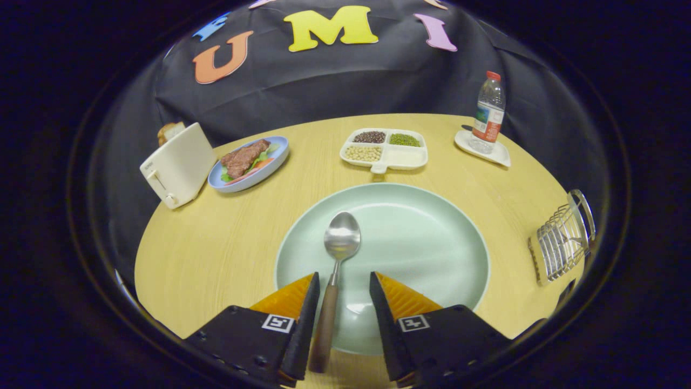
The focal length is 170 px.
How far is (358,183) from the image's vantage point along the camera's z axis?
0.262 metres

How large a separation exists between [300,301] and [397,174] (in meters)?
0.242

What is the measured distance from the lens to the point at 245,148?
0.330m

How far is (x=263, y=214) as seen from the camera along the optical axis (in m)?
0.232

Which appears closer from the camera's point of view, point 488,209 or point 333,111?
point 488,209

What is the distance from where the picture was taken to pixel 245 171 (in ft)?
0.996

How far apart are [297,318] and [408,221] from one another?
0.162m

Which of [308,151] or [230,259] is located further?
[308,151]

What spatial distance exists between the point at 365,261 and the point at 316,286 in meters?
0.059

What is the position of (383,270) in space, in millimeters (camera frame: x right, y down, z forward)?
(32, 79, 152)

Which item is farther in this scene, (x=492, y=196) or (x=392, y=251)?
(x=492, y=196)

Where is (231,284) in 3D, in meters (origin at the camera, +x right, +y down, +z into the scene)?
(-0.141, 0.117, 0.144)

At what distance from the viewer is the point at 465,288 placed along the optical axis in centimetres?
11.4

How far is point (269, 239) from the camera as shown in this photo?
0.196 meters

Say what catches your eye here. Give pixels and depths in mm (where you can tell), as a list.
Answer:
- spoon [337, 270]: 149 mm
- round table [216, 248]: 185 mm
- boxy cream toaster [175, 167]
- wire cutlery holder [561, 240]
- clear plastic bottle [488, 113]
- white dish [499, 153]

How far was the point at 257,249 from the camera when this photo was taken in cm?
18.5

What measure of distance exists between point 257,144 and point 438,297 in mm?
451

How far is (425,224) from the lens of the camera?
0.605 feet
